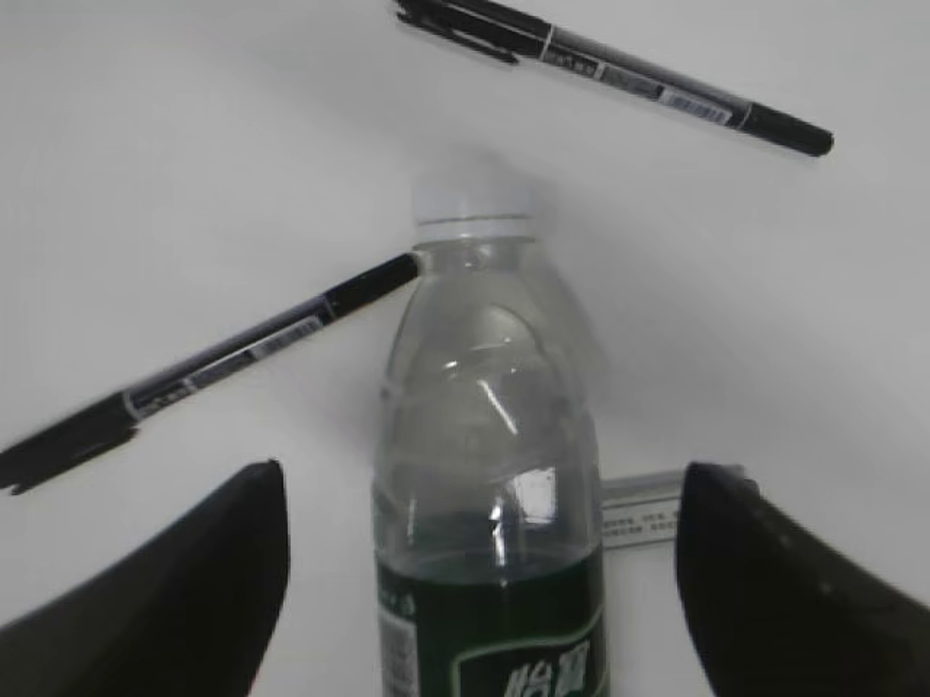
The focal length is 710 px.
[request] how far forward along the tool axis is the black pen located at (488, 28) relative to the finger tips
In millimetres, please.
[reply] Approximately 127 millimetres
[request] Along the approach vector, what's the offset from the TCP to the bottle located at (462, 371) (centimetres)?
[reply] Approximately 9.4 centimetres
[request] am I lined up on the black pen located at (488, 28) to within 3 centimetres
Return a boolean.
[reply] False
